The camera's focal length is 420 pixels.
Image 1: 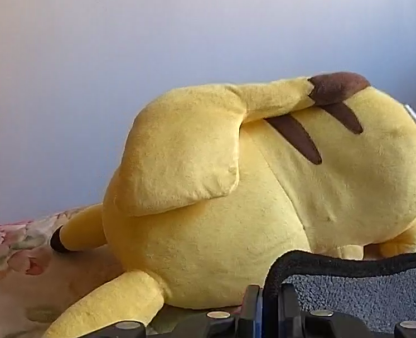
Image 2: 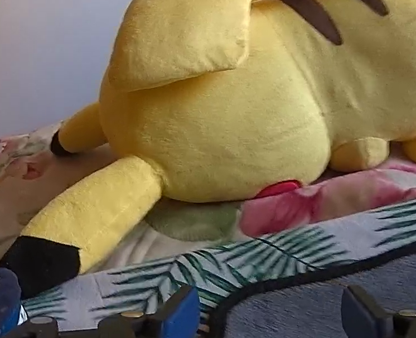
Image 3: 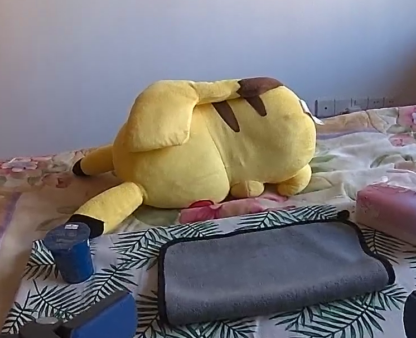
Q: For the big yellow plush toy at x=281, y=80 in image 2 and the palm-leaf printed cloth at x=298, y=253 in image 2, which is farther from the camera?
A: big yellow plush toy
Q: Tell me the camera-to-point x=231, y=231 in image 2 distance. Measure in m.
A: 0.345
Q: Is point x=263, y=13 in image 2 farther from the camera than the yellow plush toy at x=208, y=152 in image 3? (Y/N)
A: N
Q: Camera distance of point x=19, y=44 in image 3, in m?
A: 1.609
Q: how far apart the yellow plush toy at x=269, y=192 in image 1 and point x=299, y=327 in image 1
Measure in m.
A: 0.313
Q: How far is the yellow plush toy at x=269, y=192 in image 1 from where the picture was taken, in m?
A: 0.409
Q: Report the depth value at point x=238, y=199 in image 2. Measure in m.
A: 0.373
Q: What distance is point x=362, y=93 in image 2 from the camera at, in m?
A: 0.368
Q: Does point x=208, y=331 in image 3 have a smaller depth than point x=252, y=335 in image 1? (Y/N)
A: N
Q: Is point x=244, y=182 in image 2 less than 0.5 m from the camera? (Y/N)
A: Y
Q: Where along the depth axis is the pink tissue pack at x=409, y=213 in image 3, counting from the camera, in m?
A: 0.549
